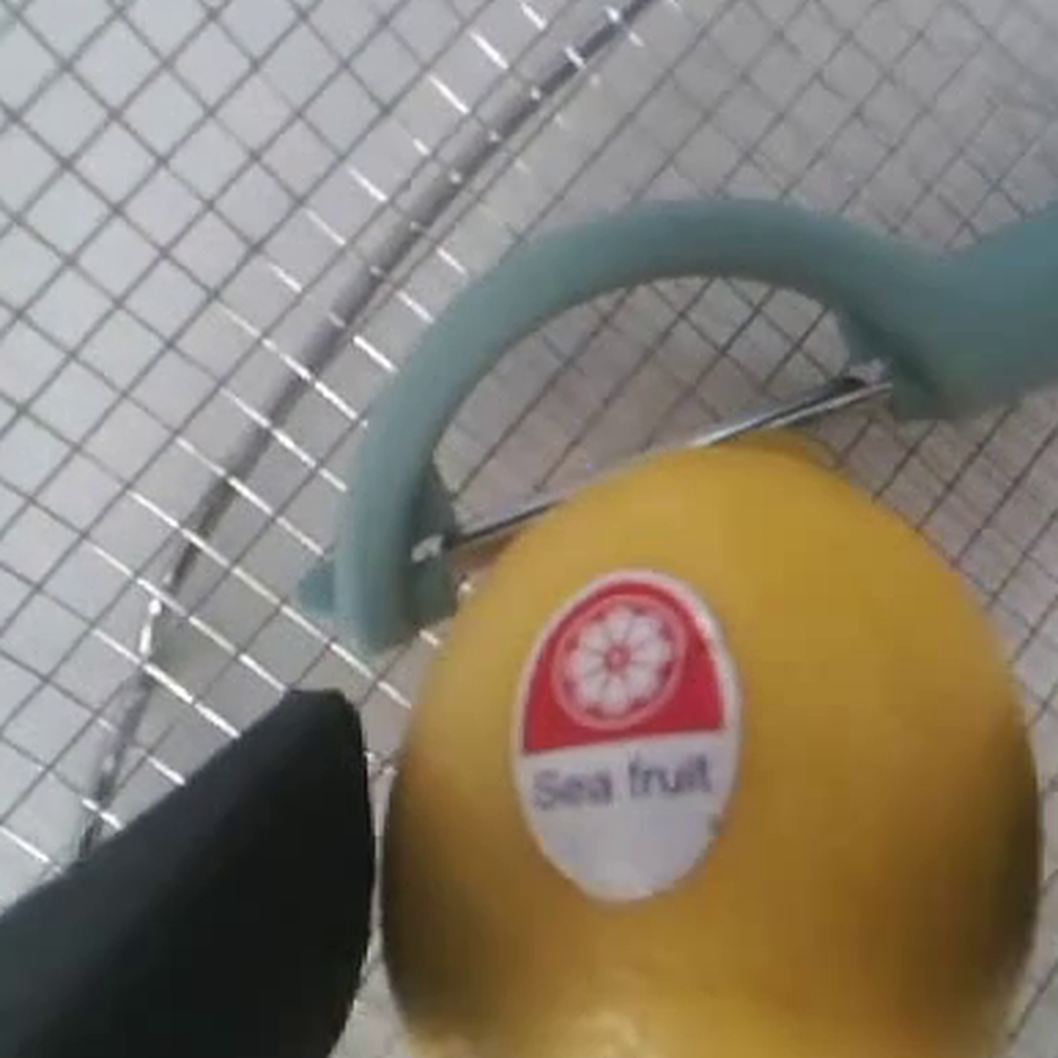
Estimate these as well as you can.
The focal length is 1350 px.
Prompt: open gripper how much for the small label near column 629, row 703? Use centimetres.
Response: 1.7 centimetres.

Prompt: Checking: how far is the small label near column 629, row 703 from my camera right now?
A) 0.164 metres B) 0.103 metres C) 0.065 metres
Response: B)

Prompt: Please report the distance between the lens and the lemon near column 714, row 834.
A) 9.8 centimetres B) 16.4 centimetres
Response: A)

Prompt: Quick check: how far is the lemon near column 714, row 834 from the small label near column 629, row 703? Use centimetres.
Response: 1.2 centimetres.

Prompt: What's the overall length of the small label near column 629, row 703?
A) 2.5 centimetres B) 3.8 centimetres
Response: A)

